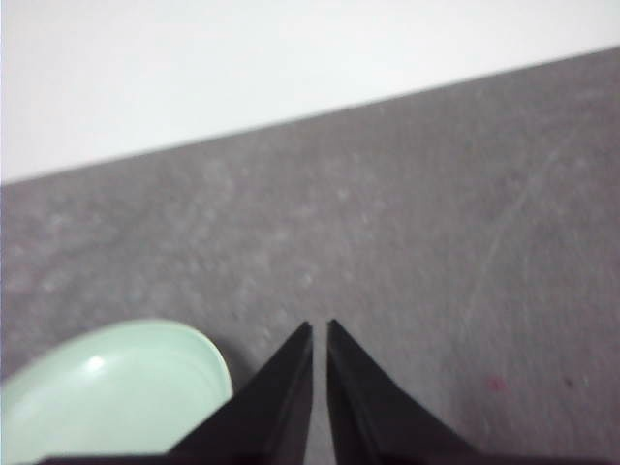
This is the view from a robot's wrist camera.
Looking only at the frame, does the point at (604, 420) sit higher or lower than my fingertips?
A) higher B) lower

B

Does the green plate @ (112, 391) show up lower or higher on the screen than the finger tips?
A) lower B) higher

A

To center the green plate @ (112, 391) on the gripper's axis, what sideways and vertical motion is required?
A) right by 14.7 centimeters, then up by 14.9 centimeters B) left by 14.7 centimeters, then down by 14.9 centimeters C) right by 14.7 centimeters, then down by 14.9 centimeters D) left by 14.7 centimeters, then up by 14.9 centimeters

B

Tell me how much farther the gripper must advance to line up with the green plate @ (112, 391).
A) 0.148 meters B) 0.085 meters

A

